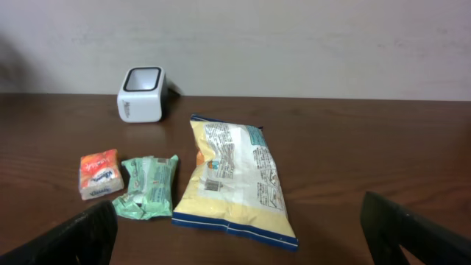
The side of the gripper that the green pack is on is the left.
From where the picture was taken, the green pack is about 27.6cm away.
Along the gripper's pointing direction, the bag at [232, 202] lies ahead of the fingertips by 12.1cm.
